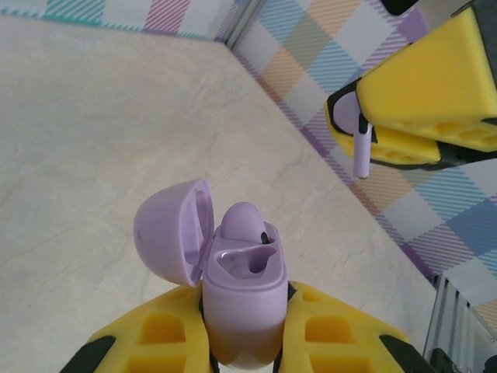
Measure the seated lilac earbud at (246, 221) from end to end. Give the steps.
Physical size ~ 1.2 cm
Opposite edges: (223, 218), (264, 224)
Size in pixels = sqrt((264 - 223)**2 + (224 - 218)**2) = 41 px
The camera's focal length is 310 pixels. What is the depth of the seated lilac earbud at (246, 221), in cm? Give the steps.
Depth = focal length * physical size / size in pixels = 310 * 1.2 / 41 = 9.1 cm
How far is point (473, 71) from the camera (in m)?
0.09
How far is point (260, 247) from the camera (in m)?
0.08
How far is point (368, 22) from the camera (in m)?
0.60
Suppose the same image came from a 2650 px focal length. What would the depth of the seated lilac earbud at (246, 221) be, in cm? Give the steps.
Depth = focal length * physical size / size in pixels = 2650 * 1.2 / 41 = 77.6 cm
